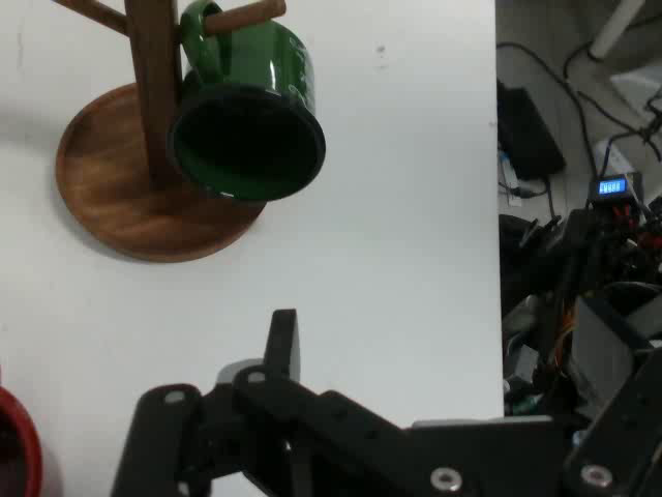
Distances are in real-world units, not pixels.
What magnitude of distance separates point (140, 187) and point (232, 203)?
6.3 centimetres

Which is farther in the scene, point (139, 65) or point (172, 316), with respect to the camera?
point (172, 316)

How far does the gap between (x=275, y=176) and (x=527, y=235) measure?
60.7 centimetres

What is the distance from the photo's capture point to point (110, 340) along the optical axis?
0.386 meters

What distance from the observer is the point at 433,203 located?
48.6 cm

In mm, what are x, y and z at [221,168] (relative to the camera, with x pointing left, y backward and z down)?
(70, -401, -51)

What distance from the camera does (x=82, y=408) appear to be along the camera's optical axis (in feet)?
1.196

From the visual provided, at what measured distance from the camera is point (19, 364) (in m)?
0.368

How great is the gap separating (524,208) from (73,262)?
938mm

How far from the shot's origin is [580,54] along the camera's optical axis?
1.357 m

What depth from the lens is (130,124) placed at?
45.2 cm

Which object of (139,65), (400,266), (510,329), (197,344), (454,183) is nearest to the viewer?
(139,65)

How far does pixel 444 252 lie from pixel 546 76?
0.988 m

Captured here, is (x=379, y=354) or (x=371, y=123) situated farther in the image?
(x=371, y=123)

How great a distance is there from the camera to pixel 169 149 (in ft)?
1.176

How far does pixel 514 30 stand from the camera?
4.440 ft

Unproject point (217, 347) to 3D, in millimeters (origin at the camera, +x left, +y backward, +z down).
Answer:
(72, -399, 64)

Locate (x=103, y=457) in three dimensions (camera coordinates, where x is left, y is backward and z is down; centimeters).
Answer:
(12.8, -35.6, 11.8)

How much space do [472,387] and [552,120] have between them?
973mm

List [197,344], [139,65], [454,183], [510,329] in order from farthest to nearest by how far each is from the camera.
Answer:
1. [510,329]
2. [454,183]
3. [197,344]
4. [139,65]

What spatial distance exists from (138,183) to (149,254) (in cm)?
5.4

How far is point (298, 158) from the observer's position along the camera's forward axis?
1.292 feet

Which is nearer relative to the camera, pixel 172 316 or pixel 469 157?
pixel 172 316
